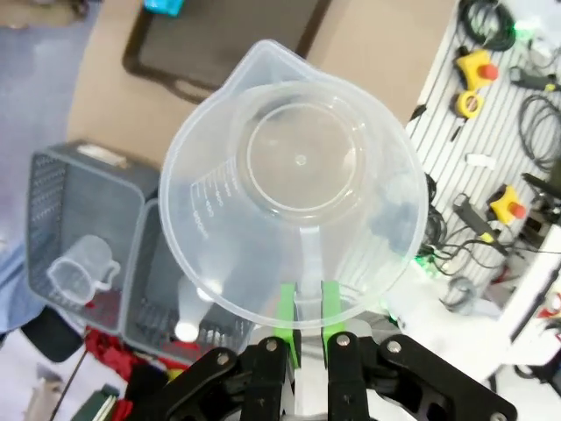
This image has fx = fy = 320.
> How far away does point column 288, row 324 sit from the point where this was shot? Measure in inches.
Approximately 4.4 in.
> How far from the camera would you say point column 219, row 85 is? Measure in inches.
Point column 219, row 85 sits about 19.2 in away.
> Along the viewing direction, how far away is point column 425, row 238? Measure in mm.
Roughly 752 mm from the viewpoint.
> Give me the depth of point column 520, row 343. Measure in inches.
Point column 520, row 343 sits about 33.2 in away.
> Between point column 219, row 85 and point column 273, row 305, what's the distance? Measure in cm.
My estimate is 45.4 cm.
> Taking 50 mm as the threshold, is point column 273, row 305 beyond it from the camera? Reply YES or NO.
YES
